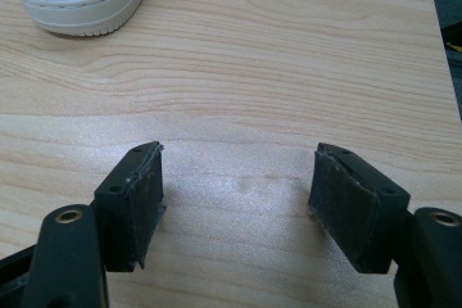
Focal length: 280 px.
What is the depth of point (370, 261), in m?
0.067
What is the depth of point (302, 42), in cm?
15.0
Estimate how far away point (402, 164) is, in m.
0.115
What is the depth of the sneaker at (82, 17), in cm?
14.0
